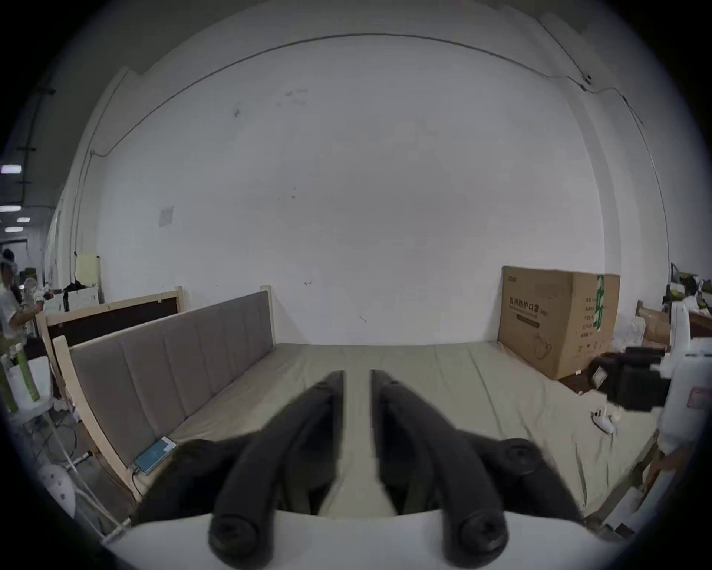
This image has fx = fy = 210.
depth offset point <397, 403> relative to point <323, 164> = -108.6 cm
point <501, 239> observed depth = 113.0 cm
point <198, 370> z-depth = 59.6 cm
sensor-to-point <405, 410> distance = 7.1 cm
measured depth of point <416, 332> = 123.7 cm
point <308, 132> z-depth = 113.9 cm
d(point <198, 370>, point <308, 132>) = 146.3 cm
